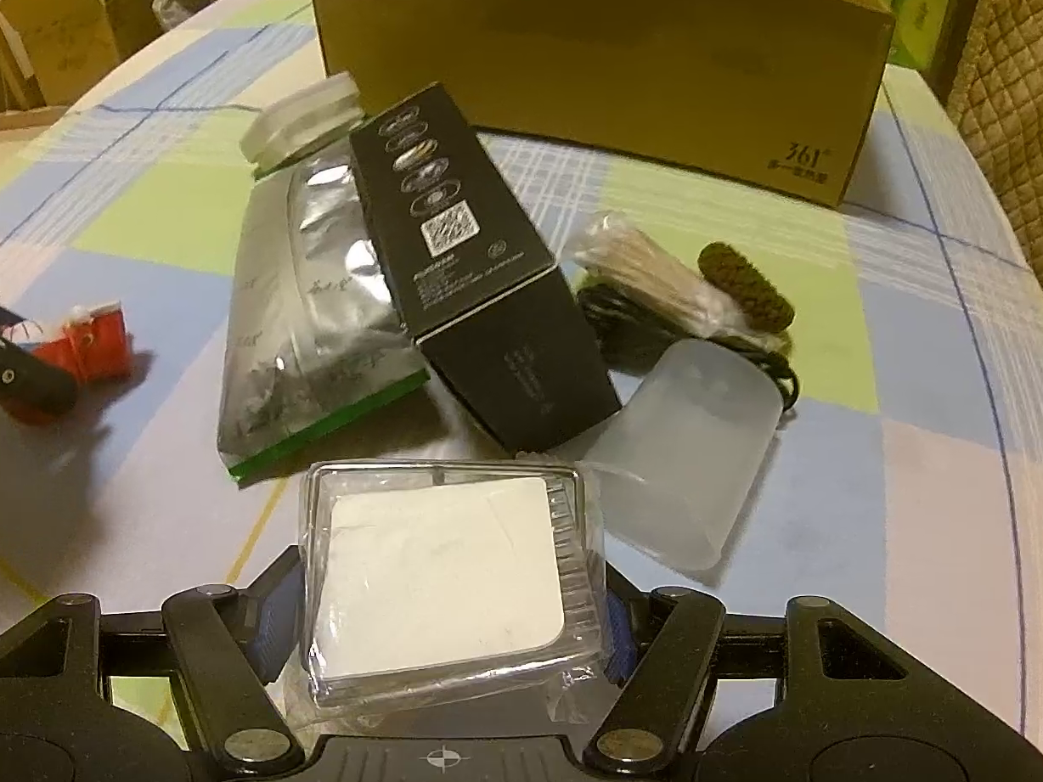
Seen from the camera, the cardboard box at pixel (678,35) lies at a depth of 27.1 centimetres.
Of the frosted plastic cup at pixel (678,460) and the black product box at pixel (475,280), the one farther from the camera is the frosted plastic cup.
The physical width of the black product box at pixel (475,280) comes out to 4.3 centimetres.
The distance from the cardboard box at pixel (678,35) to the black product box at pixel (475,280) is 22.3 centimetres.
